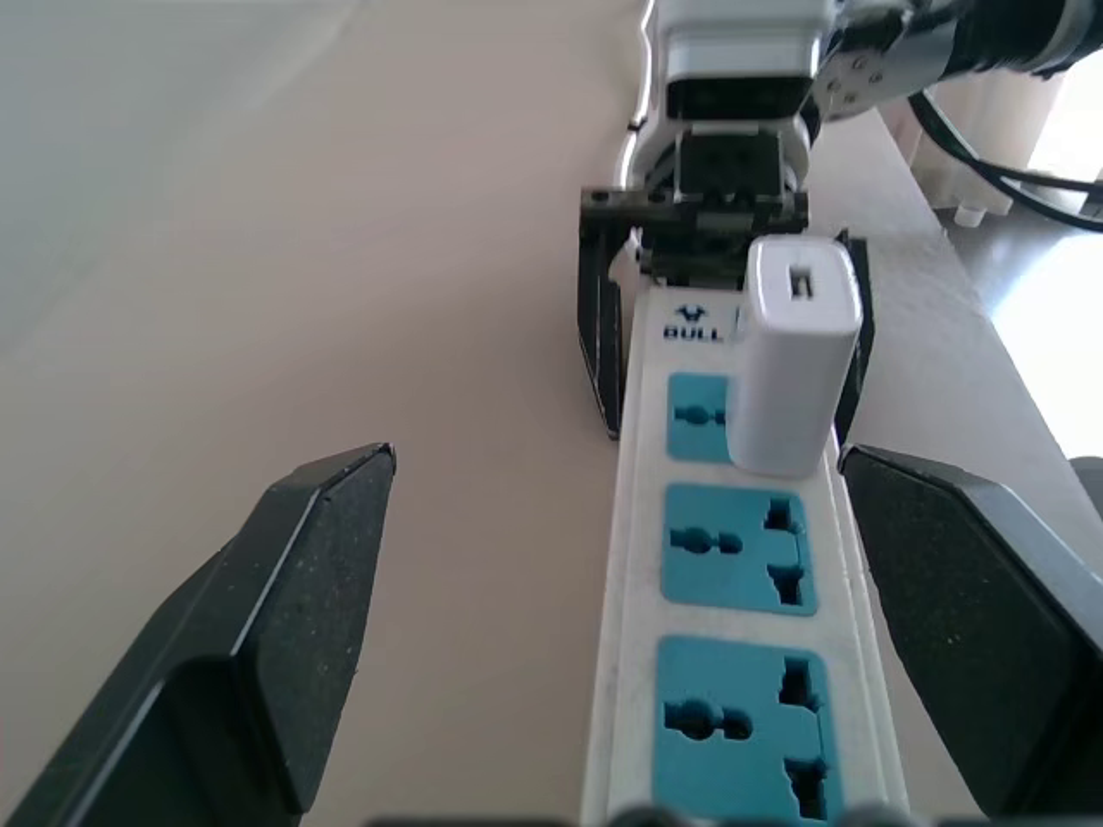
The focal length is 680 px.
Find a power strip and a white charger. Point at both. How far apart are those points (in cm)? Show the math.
Power strip: pixel (741, 698), depth ≈ 13.0 cm
White charger: pixel (802, 309), depth ≈ 14.2 cm
Gap across the image ≈ 7.8 cm
Depth gap = 14.2 − 13.0 = 1.2 cm
Straight-line distance = √(gap across the image² + depth gap²) = √(7.8² + 1.2²) = 7.9 cm
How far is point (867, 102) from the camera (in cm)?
29.9
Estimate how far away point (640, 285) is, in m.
0.236
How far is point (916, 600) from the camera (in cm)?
8.3
